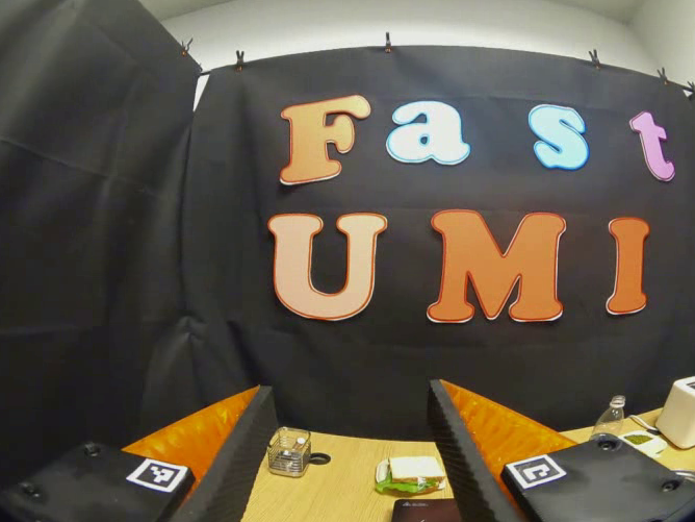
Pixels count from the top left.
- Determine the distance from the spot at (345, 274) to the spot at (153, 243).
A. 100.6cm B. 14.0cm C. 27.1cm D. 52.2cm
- D
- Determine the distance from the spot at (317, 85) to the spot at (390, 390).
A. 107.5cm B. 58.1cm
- A
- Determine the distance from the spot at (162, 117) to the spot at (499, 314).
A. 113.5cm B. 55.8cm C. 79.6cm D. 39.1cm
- A
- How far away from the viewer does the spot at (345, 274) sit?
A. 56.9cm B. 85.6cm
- B
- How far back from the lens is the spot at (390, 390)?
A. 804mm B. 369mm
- A
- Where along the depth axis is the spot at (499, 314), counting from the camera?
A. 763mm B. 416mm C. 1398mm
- A
